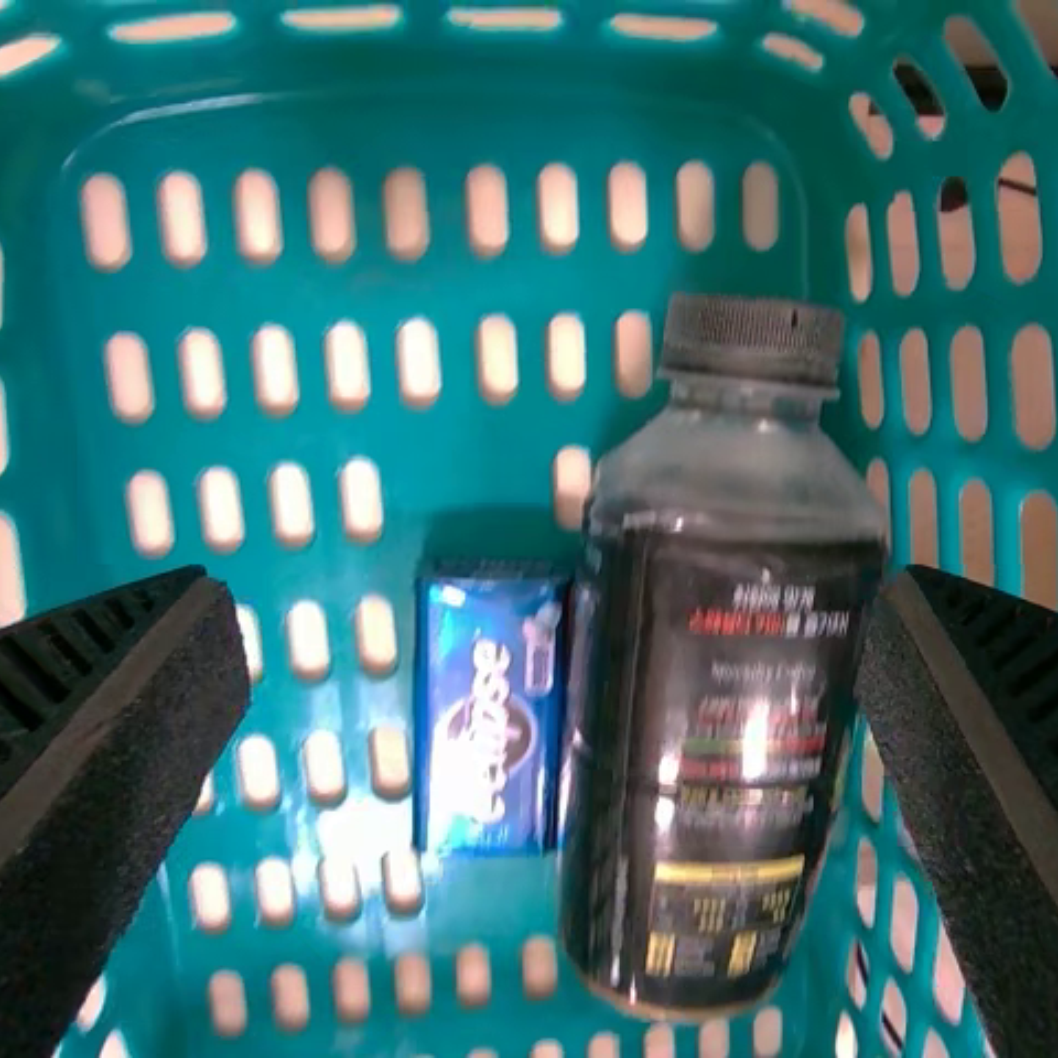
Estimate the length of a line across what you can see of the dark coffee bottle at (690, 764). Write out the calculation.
True size ~ 16.2 cm
Endpoints: (642, 1015), (780, 301)
Size in the image = sqrt((780 - 642)**2 + (1015 - 301)**2) = 727 px
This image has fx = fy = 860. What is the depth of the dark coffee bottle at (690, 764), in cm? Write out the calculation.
Distance from the camera = focal length * true size / size in the image = 860 * 16.2 / 727 = 19.2 cm
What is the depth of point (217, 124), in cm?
20.5
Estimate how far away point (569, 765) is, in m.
0.20
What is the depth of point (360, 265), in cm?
21.6
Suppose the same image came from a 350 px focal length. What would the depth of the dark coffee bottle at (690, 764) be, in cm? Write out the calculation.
Distance from the camera = focal length * true size / size in the image = 350 * 16.2 / 727 = 7.8 cm
